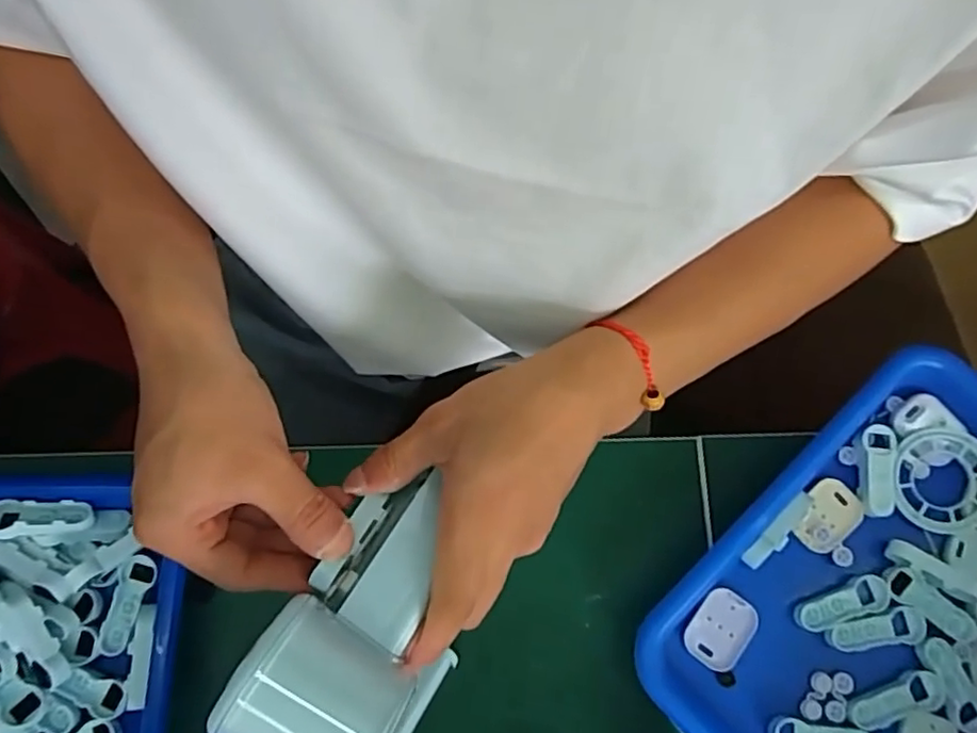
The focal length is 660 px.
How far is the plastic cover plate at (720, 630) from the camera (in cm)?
35.1
